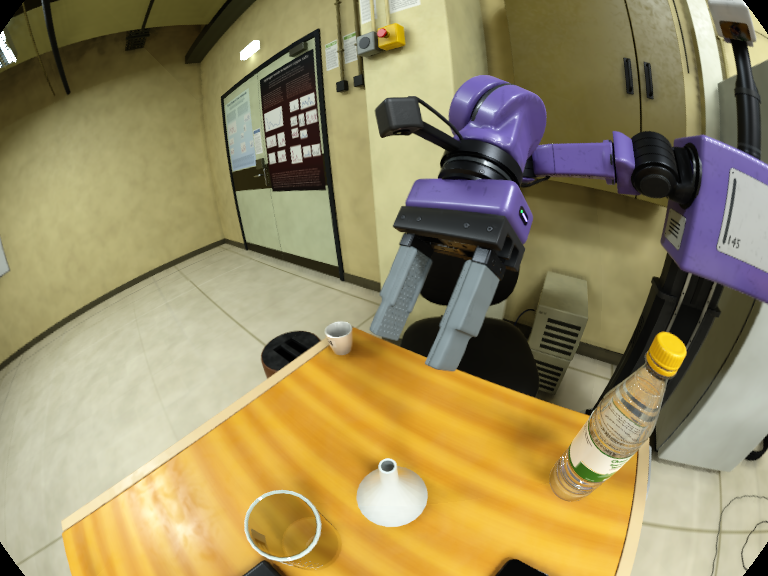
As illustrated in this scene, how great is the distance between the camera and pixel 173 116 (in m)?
2.70

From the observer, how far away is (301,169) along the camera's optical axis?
2.23 meters

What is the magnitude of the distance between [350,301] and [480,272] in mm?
2028

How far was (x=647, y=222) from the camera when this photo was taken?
89.3 centimetres

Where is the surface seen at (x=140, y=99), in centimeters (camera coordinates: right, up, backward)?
(-345.0, 267.0, -216.7)

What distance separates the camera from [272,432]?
33.0cm

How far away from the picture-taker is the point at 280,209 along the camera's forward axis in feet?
8.79

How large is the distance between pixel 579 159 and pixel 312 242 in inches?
95.61

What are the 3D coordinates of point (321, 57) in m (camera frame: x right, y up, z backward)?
(-0.479, 1.765, -1.572)

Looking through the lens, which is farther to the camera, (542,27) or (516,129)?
(542,27)

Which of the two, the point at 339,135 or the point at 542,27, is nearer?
the point at 542,27

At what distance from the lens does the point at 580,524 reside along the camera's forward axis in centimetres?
16.8

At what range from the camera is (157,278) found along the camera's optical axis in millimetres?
3039

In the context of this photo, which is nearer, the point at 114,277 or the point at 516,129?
the point at 516,129

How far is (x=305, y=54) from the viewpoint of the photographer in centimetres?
163.3

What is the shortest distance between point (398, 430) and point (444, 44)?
1.19 m

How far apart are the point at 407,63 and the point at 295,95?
152.8cm

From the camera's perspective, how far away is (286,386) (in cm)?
41.0

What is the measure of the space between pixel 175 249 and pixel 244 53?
116.49 inches

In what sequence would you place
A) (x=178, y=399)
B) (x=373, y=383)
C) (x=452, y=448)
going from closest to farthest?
(x=452, y=448) < (x=373, y=383) < (x=178, y=399)

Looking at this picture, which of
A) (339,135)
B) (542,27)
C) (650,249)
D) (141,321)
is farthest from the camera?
(141,321)

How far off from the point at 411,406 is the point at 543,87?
1233mm

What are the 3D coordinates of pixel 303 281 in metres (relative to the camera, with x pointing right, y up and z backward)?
(-0.761, 0.061, -2.549)
